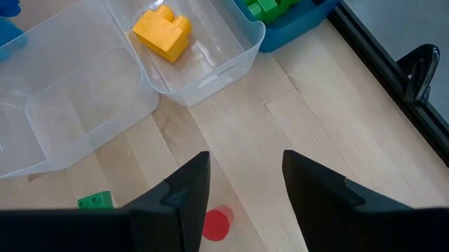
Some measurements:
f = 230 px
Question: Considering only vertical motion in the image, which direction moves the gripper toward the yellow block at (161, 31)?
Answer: Up.

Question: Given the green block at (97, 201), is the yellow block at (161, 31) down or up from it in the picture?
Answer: Up.

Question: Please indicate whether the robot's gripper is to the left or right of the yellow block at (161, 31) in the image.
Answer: Right.

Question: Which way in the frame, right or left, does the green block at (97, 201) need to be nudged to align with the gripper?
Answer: Right.

